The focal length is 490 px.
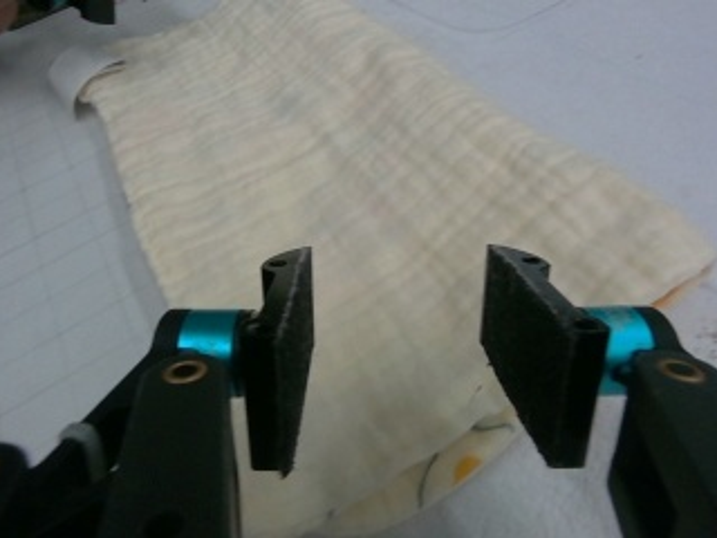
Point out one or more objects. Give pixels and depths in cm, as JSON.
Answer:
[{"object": "cloth", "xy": [346, 169], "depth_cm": 20.1}]

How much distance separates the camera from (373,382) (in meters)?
0.14

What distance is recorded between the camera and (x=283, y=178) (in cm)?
20.4

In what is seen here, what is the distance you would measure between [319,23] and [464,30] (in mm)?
78

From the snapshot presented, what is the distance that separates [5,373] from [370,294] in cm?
12.9

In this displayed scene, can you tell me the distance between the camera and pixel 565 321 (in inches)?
2.87

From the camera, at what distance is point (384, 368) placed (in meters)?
0.15

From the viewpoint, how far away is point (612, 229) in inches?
5.99

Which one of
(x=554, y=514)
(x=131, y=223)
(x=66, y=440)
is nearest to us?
(x=66, y=440)

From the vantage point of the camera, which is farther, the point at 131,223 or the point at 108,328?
the point at 131,223

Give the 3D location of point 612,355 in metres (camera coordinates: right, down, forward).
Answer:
(0.039, 0.013, 0.074)

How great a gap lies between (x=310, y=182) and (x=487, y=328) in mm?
118

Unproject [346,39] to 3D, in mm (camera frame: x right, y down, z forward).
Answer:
(-7, -121, 255)

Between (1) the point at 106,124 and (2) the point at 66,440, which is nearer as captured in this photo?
(2) the point at 66,440

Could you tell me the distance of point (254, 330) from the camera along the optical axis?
0.235 ft

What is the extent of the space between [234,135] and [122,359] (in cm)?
11.6

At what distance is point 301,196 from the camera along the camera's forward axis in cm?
19.6

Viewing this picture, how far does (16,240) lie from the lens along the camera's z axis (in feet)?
0.68
